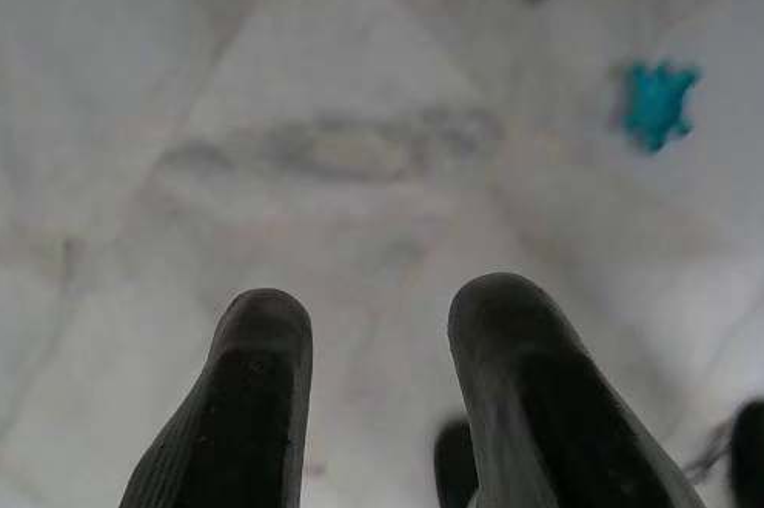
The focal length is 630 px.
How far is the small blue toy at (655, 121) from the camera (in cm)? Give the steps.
Real size ≈ 9.1 cm
Edge pixels: (650, 153), (665, 63)
Size in pixels = √((665 - 650)² + (153 - 63)²) = 91 px
Distance from the camera = focal length · real size / size in pixels = 630 · 9.1 / 91 = 63.0 cm
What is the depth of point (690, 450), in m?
0.627
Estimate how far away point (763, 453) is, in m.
0.576
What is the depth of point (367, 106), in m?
0.675
